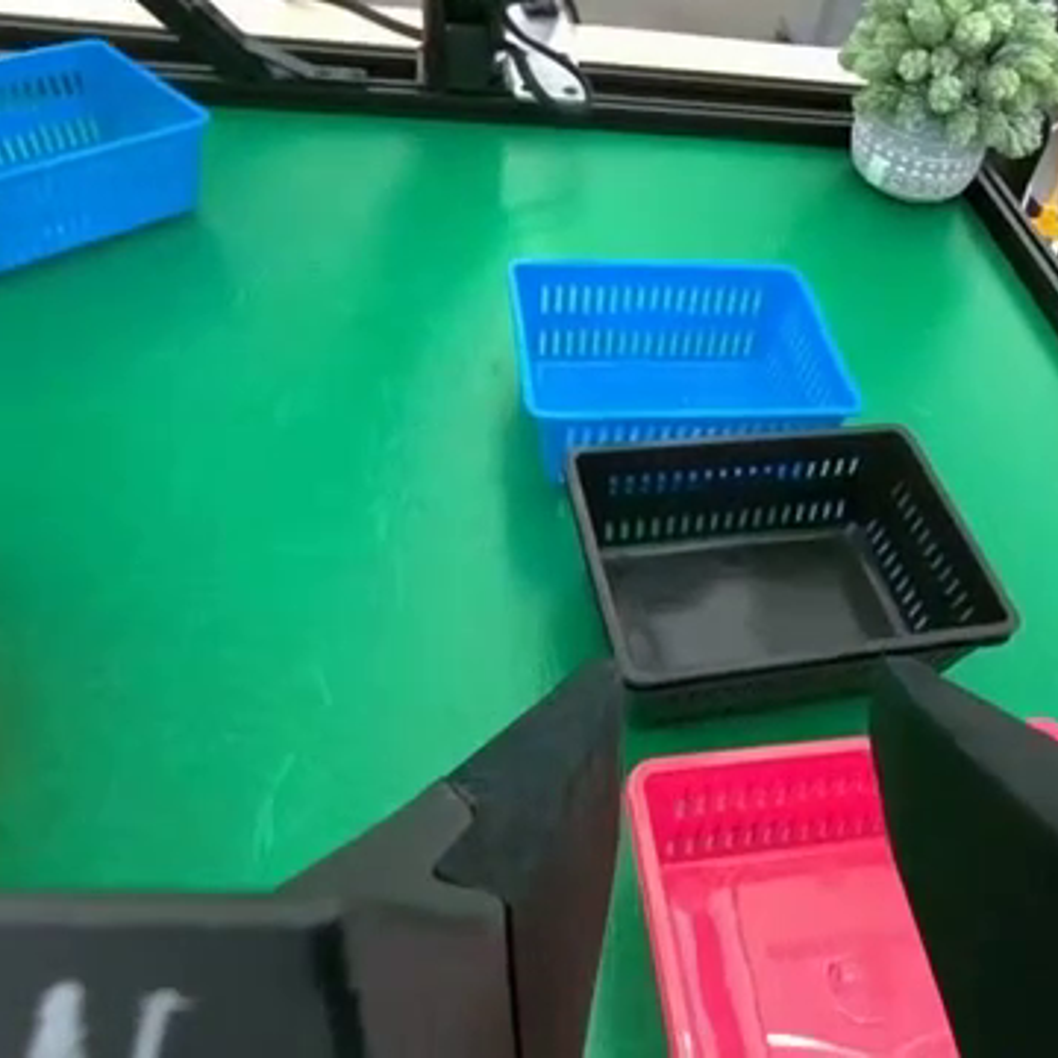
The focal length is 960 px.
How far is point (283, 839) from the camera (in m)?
0.315
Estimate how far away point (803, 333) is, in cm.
46.5
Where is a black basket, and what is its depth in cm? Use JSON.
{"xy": [783, 559], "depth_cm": 42.2}
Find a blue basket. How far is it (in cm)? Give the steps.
Pixel: (671, 351)
Edge pixels: (521, 375), (821, 316)
Apparent span = sqrt((821 - 521)^2 + (375 - 316)^2) = 306 px
Real span: about 15.1 cm
Distance from the camera = focal length * real span / apparent span = 960 * 15.1 / 306 = 47.4 cm
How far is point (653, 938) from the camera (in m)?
0.261
